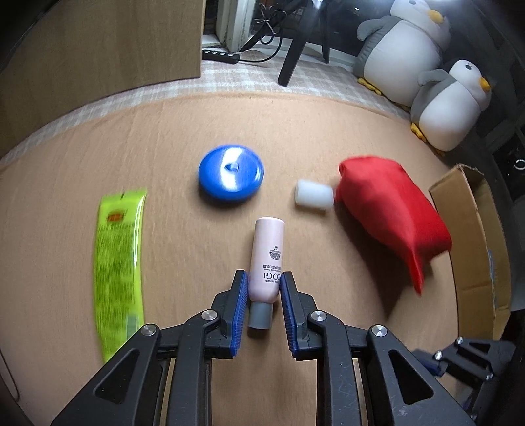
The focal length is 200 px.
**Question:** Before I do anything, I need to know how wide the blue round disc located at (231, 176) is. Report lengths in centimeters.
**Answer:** 5.0 cm

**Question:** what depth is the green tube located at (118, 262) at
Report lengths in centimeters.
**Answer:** 11.0 cm

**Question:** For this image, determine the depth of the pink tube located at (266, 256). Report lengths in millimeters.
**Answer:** 125 mm

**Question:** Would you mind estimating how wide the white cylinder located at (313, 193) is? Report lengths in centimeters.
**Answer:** 2.2 cm

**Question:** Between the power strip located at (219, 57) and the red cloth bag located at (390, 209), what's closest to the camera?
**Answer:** The red cloth bag

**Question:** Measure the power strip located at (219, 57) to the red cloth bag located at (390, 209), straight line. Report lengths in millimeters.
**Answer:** 317 mm

